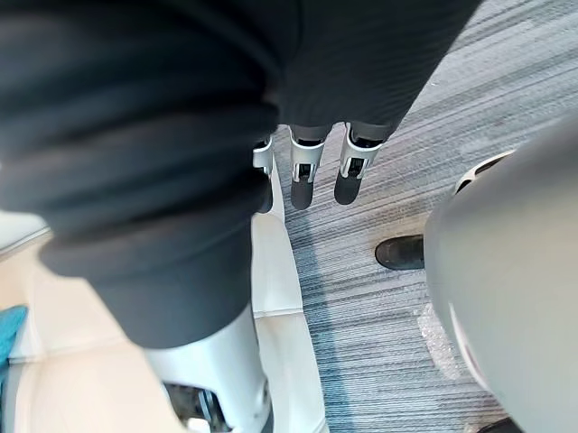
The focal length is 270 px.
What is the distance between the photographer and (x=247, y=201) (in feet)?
0.199

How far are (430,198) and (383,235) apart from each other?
0.115 m

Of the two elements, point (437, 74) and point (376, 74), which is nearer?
point (376, 74)

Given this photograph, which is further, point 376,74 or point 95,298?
point 95,298

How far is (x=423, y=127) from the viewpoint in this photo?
55.0 cm

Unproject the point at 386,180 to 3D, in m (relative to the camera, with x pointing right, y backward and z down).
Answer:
(0.220, -0.572, -0.098)

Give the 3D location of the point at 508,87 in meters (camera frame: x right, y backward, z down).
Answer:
(0.417, -0.497, -0.259)

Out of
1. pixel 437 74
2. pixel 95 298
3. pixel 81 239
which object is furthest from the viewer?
pixel 437 74

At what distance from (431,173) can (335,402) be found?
519 mm

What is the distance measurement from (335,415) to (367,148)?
2.089 feet

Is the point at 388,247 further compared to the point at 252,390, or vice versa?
the point at 388,247

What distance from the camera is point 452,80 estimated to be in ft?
1.758

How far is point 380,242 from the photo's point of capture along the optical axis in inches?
22.78

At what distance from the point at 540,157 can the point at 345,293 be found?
0.488 metres

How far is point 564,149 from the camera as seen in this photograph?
0.450 feet

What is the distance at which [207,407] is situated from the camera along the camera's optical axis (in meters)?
0.072

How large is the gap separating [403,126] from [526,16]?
281mm

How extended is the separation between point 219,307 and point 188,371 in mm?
19

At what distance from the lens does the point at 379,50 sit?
59 millimetres

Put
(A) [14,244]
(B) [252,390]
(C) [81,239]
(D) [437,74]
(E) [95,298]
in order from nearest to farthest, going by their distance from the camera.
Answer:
1. (C) [81,239]
2. (B) [252,390]
3. (E) [95,298]
4. (A) [14,244]
5. (D) [437,74]

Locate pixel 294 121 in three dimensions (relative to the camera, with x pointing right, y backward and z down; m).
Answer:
(0.004, -0.082, -0.032)

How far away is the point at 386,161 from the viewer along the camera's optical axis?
0.574m

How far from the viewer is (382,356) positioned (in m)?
0.562
